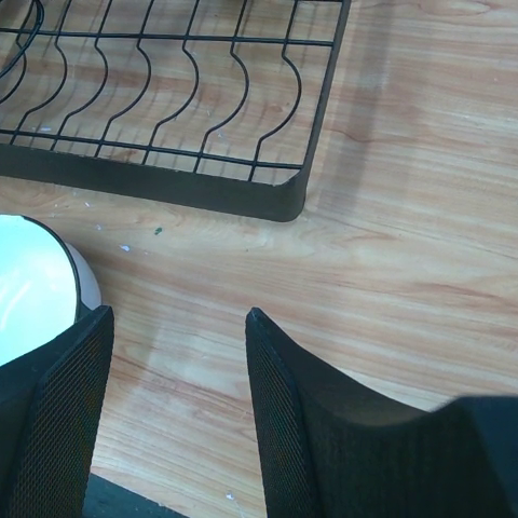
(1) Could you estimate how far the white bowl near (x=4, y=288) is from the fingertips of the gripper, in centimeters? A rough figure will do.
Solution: 19
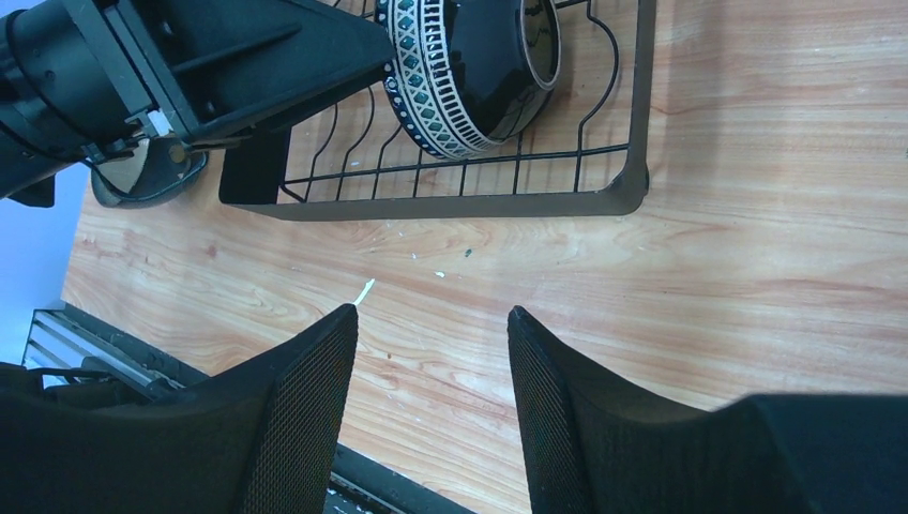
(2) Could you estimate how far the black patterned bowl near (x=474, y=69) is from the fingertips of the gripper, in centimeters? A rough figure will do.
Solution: 12
